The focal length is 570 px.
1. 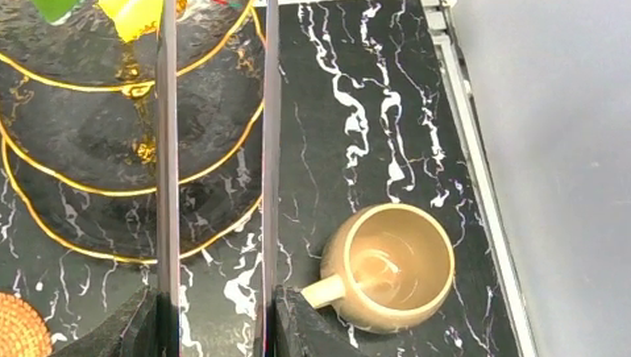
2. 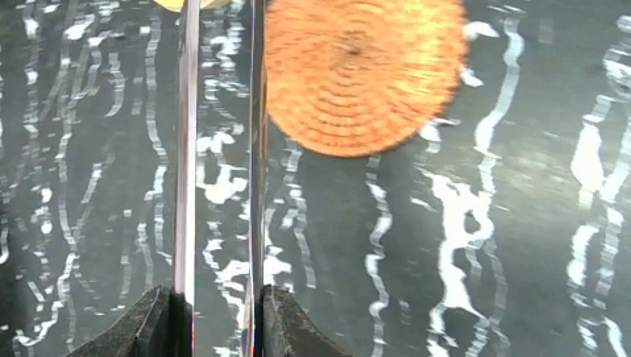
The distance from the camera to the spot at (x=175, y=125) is 13 inches.
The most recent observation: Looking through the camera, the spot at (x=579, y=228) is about 10 inches away.
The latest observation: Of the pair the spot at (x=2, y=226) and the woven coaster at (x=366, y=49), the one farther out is the spot at (x=2, y=226).
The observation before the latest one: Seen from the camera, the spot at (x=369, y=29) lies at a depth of 24 inches.
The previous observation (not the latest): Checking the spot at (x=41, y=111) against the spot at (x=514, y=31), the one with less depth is the spot at (x=41, y=111).
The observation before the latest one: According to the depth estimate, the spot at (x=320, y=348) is 4 inches from the camera.
